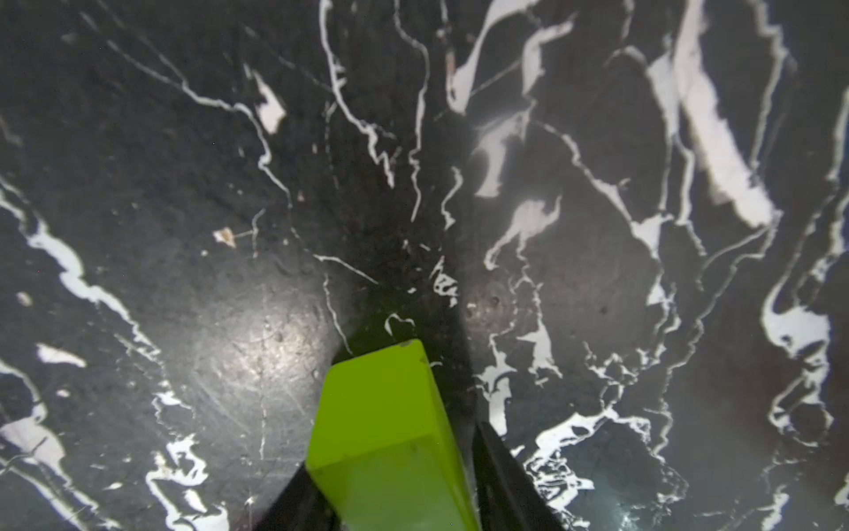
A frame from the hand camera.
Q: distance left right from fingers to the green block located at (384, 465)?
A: I'd say 1.1 centimetres left.
